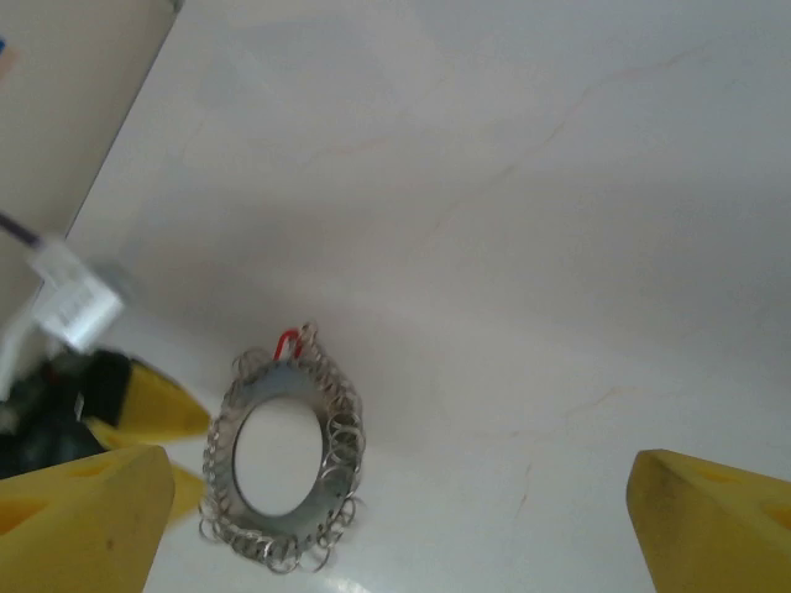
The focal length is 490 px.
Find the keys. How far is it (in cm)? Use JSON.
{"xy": [341, 434], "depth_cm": 33.0}
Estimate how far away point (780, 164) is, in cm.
25.4
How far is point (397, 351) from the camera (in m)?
0.33
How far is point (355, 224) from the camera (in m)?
0.39
